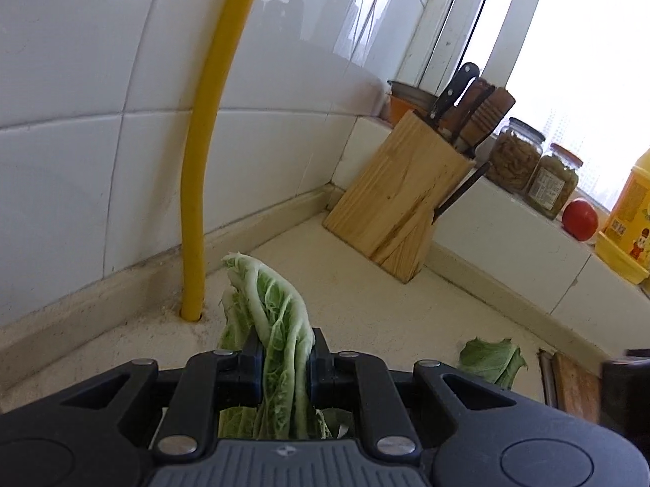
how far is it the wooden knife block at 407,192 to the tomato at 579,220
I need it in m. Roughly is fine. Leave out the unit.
0.32
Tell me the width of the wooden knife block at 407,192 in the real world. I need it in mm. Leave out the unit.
122
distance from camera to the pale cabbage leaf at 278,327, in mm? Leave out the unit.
129
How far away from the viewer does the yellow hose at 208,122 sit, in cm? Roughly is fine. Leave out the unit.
25
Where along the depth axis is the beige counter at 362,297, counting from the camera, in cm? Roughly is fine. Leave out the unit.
45
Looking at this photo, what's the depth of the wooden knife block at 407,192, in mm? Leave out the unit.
477
